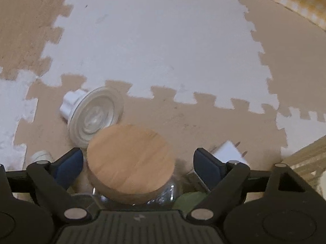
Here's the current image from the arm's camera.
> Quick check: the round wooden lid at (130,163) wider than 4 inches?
no
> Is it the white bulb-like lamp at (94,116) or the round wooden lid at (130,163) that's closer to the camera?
the round wooden lid
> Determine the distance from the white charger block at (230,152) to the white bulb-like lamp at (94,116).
4.7 inches
